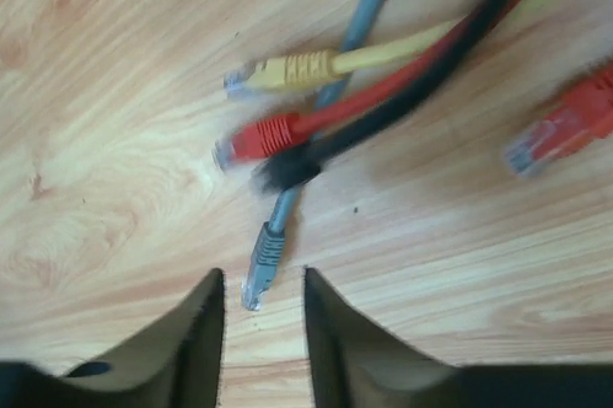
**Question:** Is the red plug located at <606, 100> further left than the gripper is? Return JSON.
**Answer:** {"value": false}

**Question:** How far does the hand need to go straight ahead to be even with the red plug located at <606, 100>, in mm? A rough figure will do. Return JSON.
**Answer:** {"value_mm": 16}

